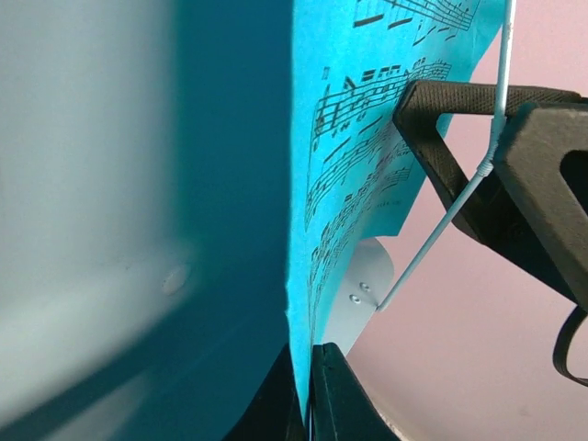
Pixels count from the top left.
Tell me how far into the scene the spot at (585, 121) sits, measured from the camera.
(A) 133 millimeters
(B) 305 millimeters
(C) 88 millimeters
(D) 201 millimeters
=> C
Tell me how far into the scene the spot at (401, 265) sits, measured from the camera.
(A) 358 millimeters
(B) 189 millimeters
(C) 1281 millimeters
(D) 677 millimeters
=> D
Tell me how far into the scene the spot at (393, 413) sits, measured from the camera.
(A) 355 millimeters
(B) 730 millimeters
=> B
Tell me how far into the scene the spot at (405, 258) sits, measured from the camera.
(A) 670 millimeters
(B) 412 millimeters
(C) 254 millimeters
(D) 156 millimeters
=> A
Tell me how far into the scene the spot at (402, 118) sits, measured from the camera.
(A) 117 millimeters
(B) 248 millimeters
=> A
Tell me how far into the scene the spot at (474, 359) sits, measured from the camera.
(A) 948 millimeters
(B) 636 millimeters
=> B
